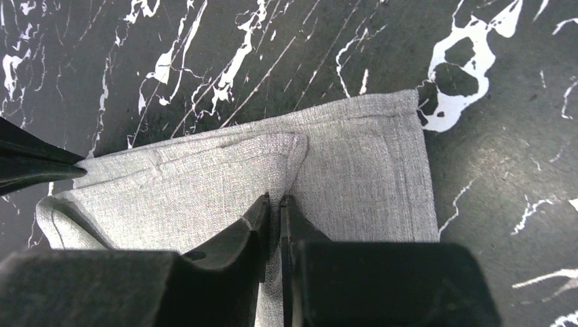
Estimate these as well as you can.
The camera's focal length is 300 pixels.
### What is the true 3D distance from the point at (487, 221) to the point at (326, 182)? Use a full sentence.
The point at (487, 221) and the point at (326, 182) sit about 0.068 metres from each other.

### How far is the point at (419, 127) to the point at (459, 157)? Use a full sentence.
The estimated distance from the point at (459, 157) to the point at (419, 127) is 0.020 metres.

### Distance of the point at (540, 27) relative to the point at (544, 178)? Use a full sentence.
Taking depth into account, the point at (544, 178) and the point at (540, 27) are 0.054 metres apart.

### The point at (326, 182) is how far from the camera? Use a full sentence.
The z-distance from the camera to the point at (326, 182) is 0.143 metres.

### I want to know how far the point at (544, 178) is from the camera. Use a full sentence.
The depth of the point at (544, 178) is 0.107 metres.

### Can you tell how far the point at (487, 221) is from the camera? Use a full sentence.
From the viewpoint of this photo, the point at (487, 221) is 0.117 metres away.

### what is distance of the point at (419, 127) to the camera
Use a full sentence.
The point at (419, 127) appears at a camera distance of 0.122 metres.

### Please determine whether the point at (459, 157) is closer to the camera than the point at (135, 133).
yep

